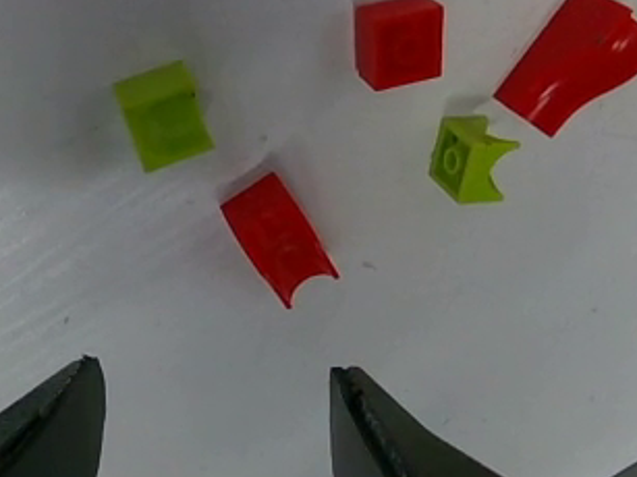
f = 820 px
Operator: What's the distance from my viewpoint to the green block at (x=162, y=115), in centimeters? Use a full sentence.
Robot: The green block at (x=162, y=115) lies at roughly 16.6 cm from the camera.
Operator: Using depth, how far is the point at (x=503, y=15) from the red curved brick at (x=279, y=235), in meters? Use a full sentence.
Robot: The segment joining the point at (x=503, y=15) and the red curved brick at (x=279, y=235) has a length of 0.073 m.
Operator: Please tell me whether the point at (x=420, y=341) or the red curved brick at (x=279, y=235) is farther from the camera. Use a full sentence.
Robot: Between the red curved brick at (x=279, y=235) and the point at (x=420, y=341), the one that lies farther from the camera is the point at (x=420, y=341).
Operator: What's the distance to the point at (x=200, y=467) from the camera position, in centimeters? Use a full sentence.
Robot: In camera coordinates, the point at (x=200, y=467) has a depth of 23.9 cm.
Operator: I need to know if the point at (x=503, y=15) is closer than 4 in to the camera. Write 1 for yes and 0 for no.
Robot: 0
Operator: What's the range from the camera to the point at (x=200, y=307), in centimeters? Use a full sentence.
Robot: The camera is separated from the point at (x=200, y=307) by 20.7 cm.
